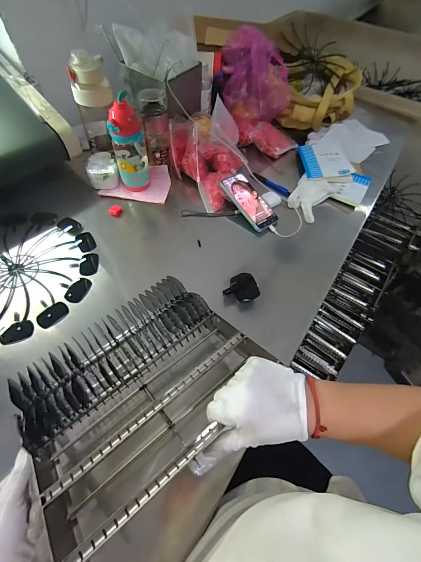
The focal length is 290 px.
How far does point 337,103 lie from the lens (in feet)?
2.803

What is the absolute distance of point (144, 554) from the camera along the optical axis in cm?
45.8

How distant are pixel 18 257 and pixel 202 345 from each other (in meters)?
0.448

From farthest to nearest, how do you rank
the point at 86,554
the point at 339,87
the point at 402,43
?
the point at 402,43
the point at 339,87
the point at 86,554

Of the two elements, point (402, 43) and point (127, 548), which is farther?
point (402, 43)

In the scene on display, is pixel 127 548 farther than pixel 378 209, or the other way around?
pixel 378 209

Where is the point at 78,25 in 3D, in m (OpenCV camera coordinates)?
(-0.362, -0.699, 0.790)

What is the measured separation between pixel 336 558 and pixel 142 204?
75.7 centimetres

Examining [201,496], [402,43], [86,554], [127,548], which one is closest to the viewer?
[86,554]

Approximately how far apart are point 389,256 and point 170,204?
90.6 cm

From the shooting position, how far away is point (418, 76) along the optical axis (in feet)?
4.680

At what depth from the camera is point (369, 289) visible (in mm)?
1170

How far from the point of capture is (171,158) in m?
0.758

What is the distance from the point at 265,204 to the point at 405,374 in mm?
1067

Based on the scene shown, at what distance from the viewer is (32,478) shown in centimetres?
35.0

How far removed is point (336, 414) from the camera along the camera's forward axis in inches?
11.96

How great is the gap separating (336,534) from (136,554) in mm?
409

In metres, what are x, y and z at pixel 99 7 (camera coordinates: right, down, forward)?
(-0.307, -0.753, 0.797)

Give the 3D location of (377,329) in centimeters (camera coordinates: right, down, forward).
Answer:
(80.5, 23.2, 139.3)

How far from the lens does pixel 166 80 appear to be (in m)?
0.678

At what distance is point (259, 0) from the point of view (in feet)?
5.795

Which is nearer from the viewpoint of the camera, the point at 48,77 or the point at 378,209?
the point at 48,77

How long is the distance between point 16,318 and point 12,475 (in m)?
0.302
